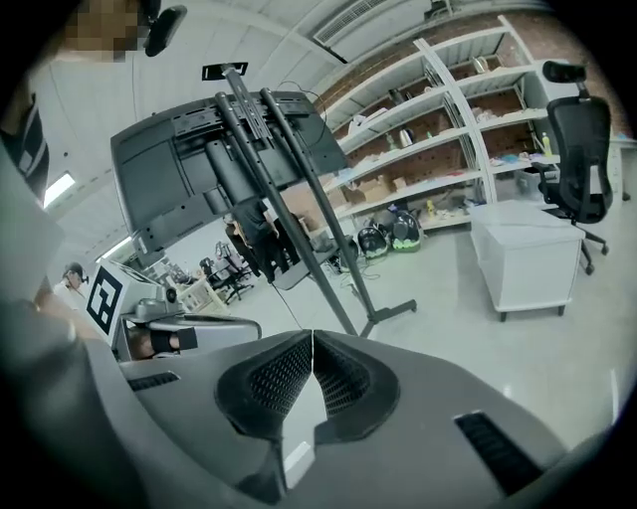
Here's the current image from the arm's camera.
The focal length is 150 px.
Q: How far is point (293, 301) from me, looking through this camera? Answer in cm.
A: 174.7cm
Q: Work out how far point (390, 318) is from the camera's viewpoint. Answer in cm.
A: 93.4cm
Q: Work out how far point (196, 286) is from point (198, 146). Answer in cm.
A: 222.4cm
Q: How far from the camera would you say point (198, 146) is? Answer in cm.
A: 46.7cm
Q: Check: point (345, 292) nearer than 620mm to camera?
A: no
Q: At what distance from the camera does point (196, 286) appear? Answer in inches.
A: 77.1in
